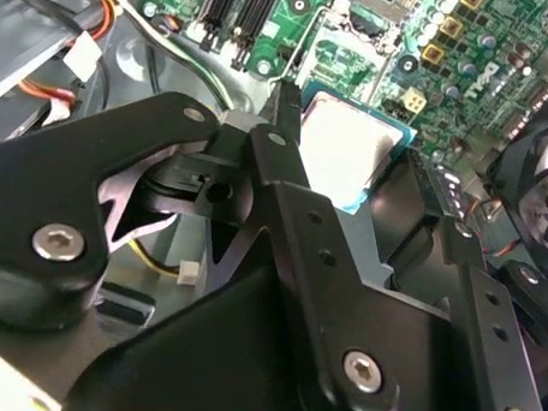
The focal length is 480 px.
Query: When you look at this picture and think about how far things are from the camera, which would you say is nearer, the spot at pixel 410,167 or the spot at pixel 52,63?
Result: The spot at pixel 410,167
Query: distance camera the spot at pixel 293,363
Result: 69 mm
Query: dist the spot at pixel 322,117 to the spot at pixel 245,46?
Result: 148 mm
